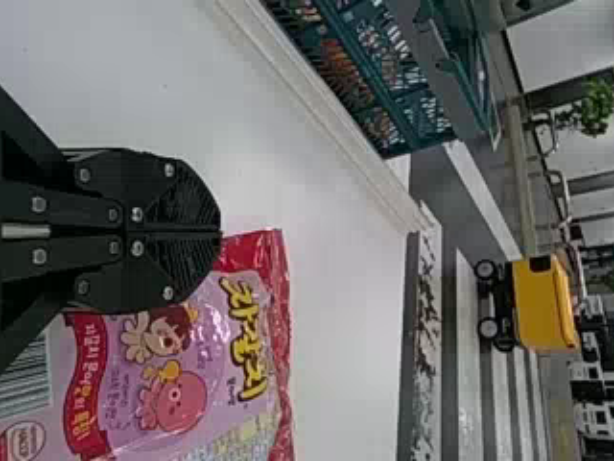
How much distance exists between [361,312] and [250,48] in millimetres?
301

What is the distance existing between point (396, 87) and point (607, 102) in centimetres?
851.6

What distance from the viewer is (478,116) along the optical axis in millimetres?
475

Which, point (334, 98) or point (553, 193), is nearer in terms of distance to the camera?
point (334, 98)

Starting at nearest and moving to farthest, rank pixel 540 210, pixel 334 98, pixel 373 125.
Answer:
pixel 334 98 < pixel 373 125 < pixel 540 210

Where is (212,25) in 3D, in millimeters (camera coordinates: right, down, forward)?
(-81, -177, 367)

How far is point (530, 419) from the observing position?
14.516 ft

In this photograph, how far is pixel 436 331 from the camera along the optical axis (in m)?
2.647

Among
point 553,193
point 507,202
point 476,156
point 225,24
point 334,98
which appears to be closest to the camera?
point 225,24

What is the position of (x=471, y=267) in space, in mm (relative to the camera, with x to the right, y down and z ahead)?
(1450, 331, 3550)

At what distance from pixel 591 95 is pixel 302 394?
8760 millimetres

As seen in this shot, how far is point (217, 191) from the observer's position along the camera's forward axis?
33.9cm

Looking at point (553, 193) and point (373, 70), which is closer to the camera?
point (373, 70)

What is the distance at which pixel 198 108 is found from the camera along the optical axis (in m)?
0.339

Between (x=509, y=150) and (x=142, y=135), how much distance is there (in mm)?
7394

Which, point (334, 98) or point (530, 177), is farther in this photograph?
point (530, 177)

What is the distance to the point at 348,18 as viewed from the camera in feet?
1.365

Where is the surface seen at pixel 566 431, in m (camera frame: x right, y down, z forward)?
(4.029, 3.120, 6.046)

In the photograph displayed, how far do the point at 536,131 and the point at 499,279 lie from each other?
5.998 meters

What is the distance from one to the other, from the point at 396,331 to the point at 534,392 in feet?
17.791

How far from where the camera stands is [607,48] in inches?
311.53

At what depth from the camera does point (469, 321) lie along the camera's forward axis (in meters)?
3.244

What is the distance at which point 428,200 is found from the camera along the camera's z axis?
2987mm
